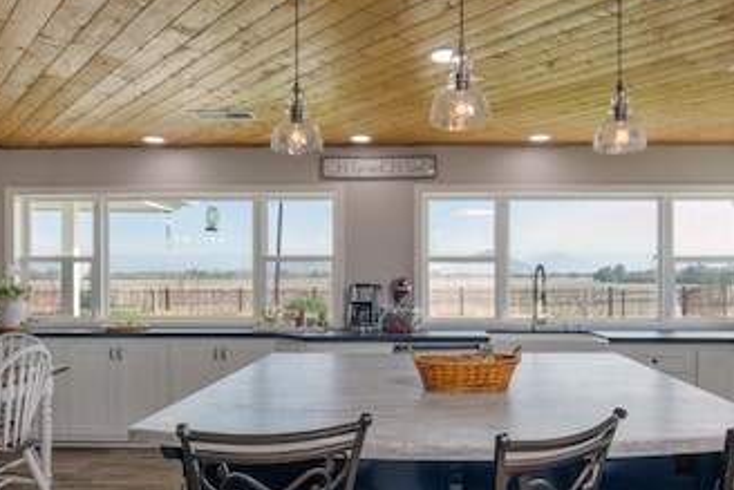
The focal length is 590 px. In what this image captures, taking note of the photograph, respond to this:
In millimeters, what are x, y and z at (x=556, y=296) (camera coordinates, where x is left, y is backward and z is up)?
(-1663, -5022, -459)

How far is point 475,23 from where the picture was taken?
2651mm

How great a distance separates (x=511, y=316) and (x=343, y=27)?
10.2 feet

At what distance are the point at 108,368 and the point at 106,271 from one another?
977mm

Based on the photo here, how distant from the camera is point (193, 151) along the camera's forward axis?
17.5 feet

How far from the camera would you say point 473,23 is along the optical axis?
2652 mm

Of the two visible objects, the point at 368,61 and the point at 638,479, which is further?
the point at 368,61

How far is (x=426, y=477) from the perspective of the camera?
6.48 ft

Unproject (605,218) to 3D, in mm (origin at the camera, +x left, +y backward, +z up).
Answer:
(-2093, -5025, 222)

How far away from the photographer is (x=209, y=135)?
4.88m

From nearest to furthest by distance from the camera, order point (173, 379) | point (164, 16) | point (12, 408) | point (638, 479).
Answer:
point (638, 479) < point (164, 16) < point (12, 408) < point (173, 379)

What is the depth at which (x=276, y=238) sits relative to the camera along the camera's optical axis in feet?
17.6

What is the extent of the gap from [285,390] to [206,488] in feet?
2.75

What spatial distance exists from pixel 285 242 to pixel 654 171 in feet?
10.6

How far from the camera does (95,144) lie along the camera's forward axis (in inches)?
208

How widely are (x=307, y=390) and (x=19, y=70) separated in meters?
2.49

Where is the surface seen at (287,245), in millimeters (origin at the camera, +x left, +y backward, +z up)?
(678, -5355, -17)

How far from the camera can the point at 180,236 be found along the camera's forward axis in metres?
5.47

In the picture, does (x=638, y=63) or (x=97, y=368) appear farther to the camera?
(x=97, y=368)

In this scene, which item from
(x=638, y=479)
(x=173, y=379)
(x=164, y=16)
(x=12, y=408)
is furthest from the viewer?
(x=173, y=379)

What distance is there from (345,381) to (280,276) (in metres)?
2.97

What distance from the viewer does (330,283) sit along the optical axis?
5298mm
